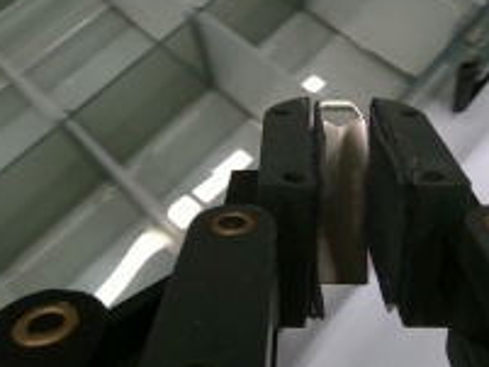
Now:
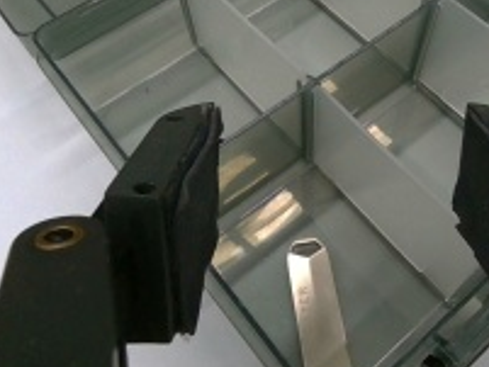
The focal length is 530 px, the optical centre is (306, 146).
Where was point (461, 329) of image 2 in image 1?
hidden
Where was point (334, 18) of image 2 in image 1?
[144, 33]
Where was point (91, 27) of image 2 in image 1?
out of view
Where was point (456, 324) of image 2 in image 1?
hidden
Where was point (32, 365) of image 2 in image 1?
on the gripper
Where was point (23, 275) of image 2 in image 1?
on the gripper
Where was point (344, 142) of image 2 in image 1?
[111, 169]
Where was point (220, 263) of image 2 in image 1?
hidden
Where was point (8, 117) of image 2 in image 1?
out of view
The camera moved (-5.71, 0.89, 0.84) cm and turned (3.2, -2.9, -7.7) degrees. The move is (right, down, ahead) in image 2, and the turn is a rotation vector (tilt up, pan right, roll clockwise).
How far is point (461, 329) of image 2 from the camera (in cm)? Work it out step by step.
In image 1: hidden, so can't triangulate
Estimated depth ~ 11.2 cm
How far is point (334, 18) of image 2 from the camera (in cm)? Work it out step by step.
In image 1: (144, 33)
Lens distortion: small
With the camera's turn undone = (144, 33) rotated by (-3.2, 2.9, 7.7) degrees = (189, 46)
Disparity in x = 189 - 334 = -145 px
Pixels from centre = 189 - 306 = -117 px
Depth = (focal length * move right - pixels from centre * move ahead) / disparity = (530 * (-5.71) - (-117) * 0.84) / (-145) = (-3026.3 - (-98.28)) / (-145) = -2928.02 / (-145) = 20.2 cm
